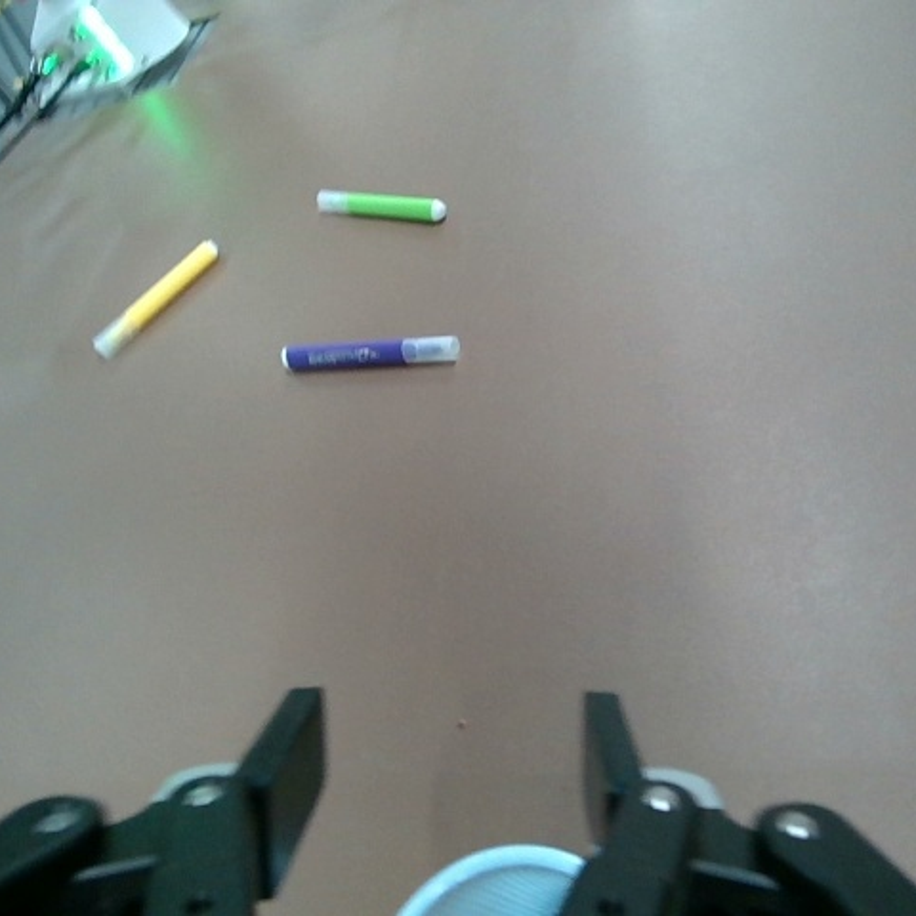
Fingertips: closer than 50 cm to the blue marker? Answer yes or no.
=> Yes.
